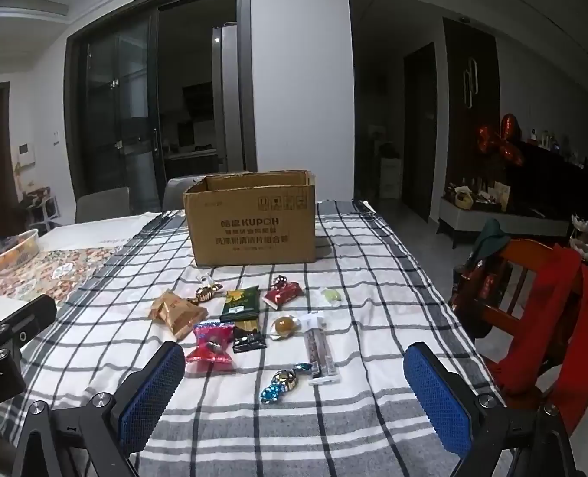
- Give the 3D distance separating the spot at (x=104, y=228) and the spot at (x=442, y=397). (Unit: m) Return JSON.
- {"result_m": 1.077}
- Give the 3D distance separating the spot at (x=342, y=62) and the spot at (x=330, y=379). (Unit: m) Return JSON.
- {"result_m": 1.642}
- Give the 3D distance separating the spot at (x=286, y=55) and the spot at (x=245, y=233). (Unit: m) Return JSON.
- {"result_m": 1.381}
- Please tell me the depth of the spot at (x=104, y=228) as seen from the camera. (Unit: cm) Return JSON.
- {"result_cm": 82.2}
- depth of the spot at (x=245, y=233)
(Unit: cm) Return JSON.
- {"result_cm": 47.6}
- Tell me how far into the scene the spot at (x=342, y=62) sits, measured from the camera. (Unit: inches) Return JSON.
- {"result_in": 52.4}
